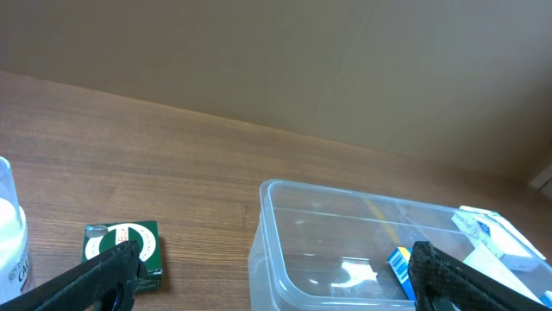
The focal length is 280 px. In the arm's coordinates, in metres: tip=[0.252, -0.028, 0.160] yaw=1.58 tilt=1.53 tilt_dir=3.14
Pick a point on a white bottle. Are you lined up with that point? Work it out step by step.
White bottle: at (15, 273)
Spot straight below the gripper: below the image
Error right in the image ≈ -0.121 m
Error up in the image ≈ 0.036 m
Image right, in the arm's axes = (cos(yaw), sin(yaw)) = (cos(1.58), sin(1.58)) = (-0.009, 1.000)
Image up, in the arm's axes = (-sin(yaw), cos(yaw)) = (-1.000, -0.009)
Move = error right × image right + error up × image up = -0.121 × (-0.009, 1.000) + 0.036 × (-1.000, -0.009) = (-0.035, -0.121) m
Target = tip + move = (0.252, -0.028) + (-0.035, -0.121) = (0.217, -0.149) m
Distance to move = √((-0.035)² + (-0.121)²) = 0.126 m
Lined up (within 0.02 m)? 0.126 ≥ 0.02, so no
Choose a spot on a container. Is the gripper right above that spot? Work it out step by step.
Container: at (332, 231)
Spot straight below the gripper: below the image
Error right in the image ≈ 0.112 m
Error up in the image ≈ 0.180 m
Image right, in the arm's axes = (cos(yaw), sin(yaw)) = (cos(1.58), sin(1.58)) = (-0.009, 1.000)
Image up, in the arm's axes = (-sin(yaw), cos(yaw)) = (-1.000, -0.009)
Move = error right × image right + error up × image up = 0.112 × (-0.009, 1.000) + 0.180 × (-1.000, -0.009) = (-0.181, 0.110) m
Target = tip + move = (0.252, -0.028) + (-0.181, 0.110) = (0.071, 0.082) m
Distance to move = √((-0.181)² + 0.110²) = 0.212 m
Lined up (within 0.02 m)? 0.212 ≥ 0.02, so no
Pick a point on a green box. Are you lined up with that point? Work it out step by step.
Green box: at (139, 231)
Spot straight below the gripper: below the image
Error right in the image ≈ -0.090 m
Error up in the image ≈ 0.131 m
Image right, in the arm's axes = (cos(yaw), sin(yaw)) = (cos(1.58), sin(1.58)) = (-0.009, 1.000)
Image up, in the arm's axes = (-sin(yaw), cos(yaw)) = (-1.000, -0.009)
Move = error right × image right + error up × image up = -0.090 × (-0.009, 1.000) + 0.131 × (-1.000, -0.009) = (-0.130, -0.091) m
Target = tip + move = (0.252, -0.028) + (-0.130, -0.091) = (0.122, -0.119) m
Distance to move = √((-0.130)² + (-0.091)²) = 0.159 m
Lined up (within 0.02 m)? 0.159 ≥ 0.02, so no
